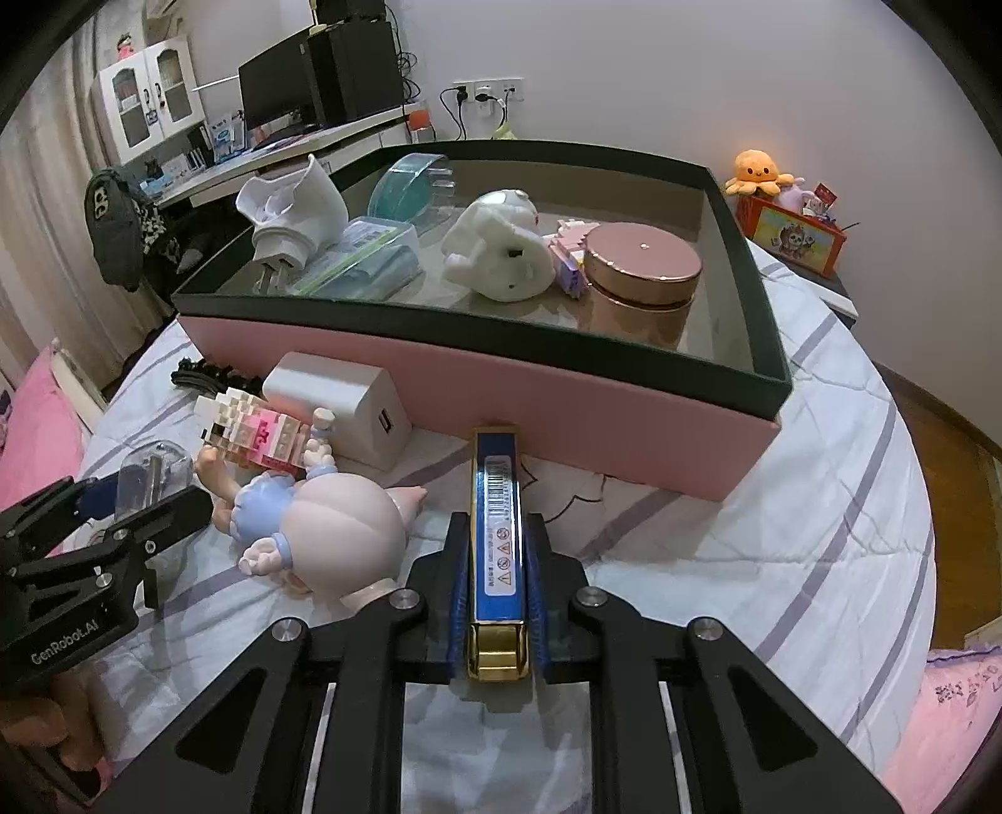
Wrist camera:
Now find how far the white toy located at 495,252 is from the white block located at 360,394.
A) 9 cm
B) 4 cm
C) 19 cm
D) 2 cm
A)
